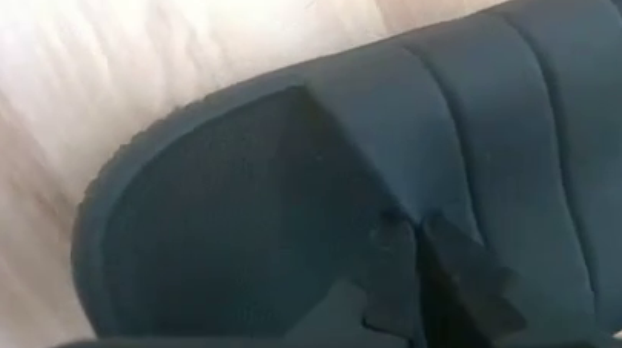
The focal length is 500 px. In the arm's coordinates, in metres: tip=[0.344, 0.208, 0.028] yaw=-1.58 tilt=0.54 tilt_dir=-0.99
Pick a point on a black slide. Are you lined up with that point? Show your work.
Black slide: at (532, 118)
Going straight down, the gripper lands at: (342, 201)
Offset right in the image ≈ 0.033 m
Offset up in the image ≈ 0.024 m
Image right, in the arm's axes = (cos(yaw), sin(yaw)) = (cos(-1.58), sin(-1.58)) = (-0.009, -1.000)
Image up, in the arm's axes = (-sin(yaw), cos(yaw)) = (1.000, -0.009)
Move = offset right × image right + offset up × image up = 0.033 × (-0.009, -1.000) + 0.024 × (1.000, -0.009) = (0.024, -0.033) m
Goal = tip + move = (0.344, 0.208) + (0.024, -0.033) = (0.368, 0.175) m
Distance to move = √(0.024² + (-0.033)²) = 0.041 m
Lined up (within 0.02 m)? 0.041 ≥ 0.02, so no
